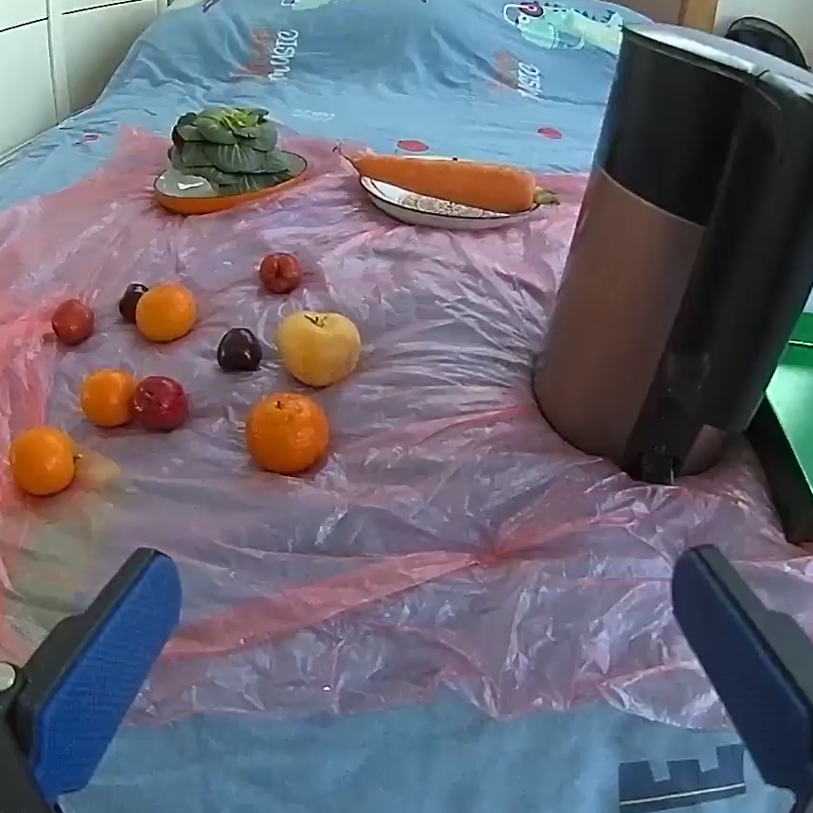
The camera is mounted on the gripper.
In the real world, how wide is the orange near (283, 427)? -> 4.6 centimeters
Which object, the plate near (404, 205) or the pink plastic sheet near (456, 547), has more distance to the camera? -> the plate
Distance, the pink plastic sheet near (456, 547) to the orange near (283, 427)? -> 11.0 centimeters
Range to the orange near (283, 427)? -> 30.2 centimeters
